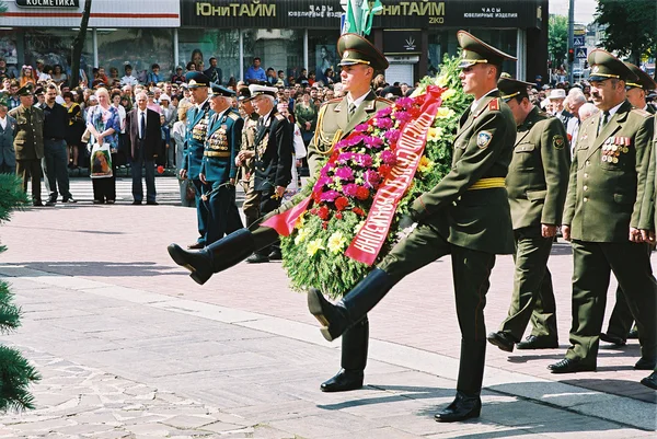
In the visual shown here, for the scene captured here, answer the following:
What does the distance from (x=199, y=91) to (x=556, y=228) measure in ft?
21.5

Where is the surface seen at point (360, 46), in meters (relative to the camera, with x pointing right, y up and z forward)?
(0.19, 1.04, 6.68)

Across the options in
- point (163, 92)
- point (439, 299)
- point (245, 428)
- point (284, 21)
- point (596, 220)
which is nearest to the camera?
point (245, 428)

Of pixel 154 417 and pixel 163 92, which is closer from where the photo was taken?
pixel 154 417

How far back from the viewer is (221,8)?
39344 mm

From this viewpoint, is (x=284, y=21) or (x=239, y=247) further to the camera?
(x=284, y=21)

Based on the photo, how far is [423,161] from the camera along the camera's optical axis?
6.39 m

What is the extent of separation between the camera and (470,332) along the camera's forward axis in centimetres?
614

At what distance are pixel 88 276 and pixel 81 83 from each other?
17223mm

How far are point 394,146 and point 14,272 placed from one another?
21.1ft

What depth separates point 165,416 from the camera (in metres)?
5.99

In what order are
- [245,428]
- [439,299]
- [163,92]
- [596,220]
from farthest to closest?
[163,92] > [439,299] > [596,220] > [245,428]

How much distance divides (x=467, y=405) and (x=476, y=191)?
1163 mm

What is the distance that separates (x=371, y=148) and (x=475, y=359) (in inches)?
53.0

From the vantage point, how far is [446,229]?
607cm

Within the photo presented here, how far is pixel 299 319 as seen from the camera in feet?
29.2

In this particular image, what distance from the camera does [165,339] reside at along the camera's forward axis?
26.3ft

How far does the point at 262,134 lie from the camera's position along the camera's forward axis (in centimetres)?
1255

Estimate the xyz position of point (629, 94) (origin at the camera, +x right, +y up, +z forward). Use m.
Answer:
(2.85, 1.18, 10.52)

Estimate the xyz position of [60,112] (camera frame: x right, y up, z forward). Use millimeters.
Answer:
(-4826, 1934, 20016)

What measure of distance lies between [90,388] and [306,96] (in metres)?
19.7

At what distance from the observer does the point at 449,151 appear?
254 inches

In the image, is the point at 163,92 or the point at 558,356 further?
the point at 163,92
